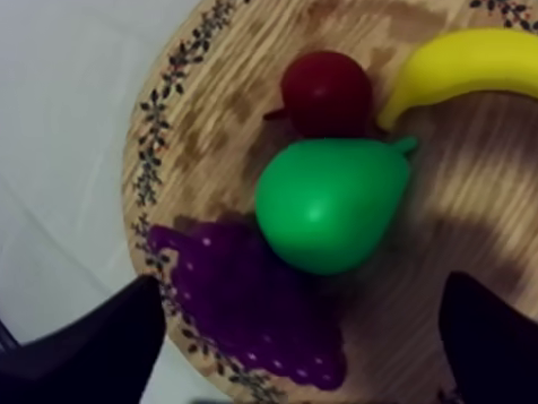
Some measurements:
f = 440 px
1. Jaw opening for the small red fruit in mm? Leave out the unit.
48
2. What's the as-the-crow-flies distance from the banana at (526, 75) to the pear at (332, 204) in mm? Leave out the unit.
117
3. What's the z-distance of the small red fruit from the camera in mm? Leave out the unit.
213
